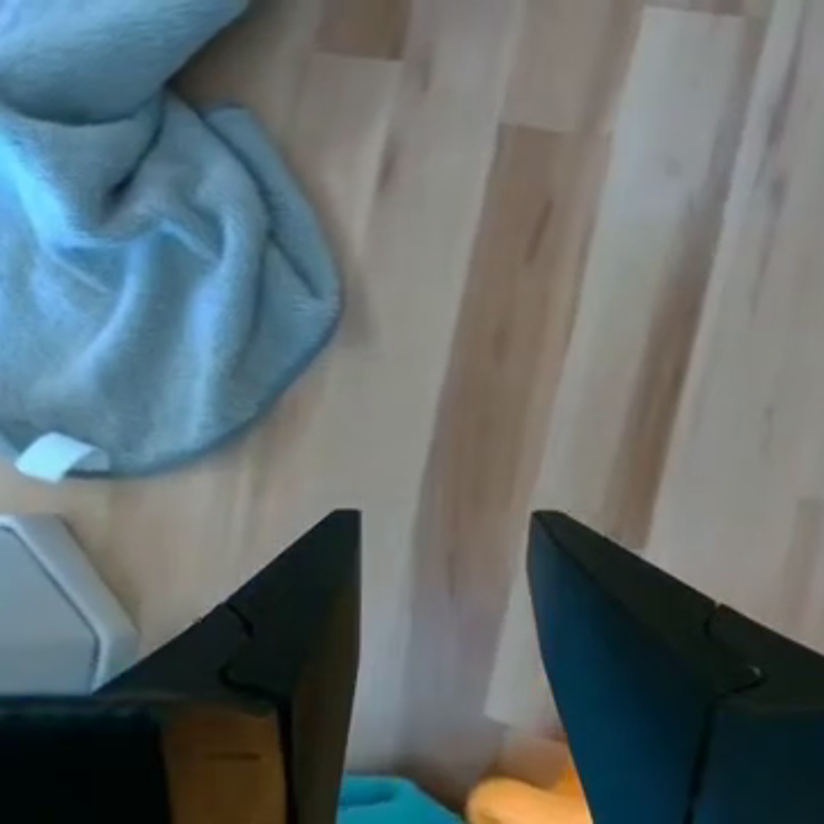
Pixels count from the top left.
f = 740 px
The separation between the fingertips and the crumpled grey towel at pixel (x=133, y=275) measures 23.7 centimeters.
